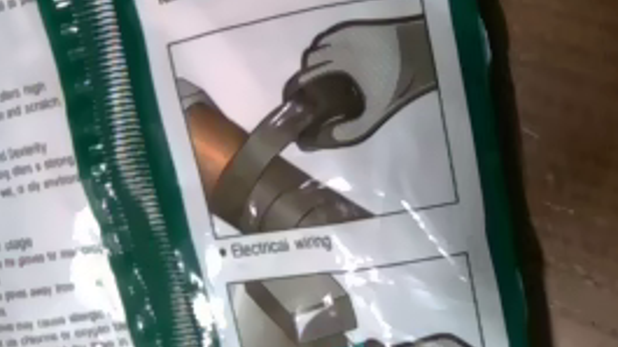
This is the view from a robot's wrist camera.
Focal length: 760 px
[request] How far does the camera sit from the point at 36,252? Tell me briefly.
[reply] Depth: 17.1cm.
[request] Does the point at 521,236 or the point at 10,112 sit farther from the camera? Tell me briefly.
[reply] Looks like the point at 10,112.
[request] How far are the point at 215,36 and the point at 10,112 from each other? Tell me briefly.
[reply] They're about 5.0cm apart.
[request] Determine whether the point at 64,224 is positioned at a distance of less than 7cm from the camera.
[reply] no
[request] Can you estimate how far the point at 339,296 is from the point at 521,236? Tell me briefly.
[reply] Roughly 3.8cm.
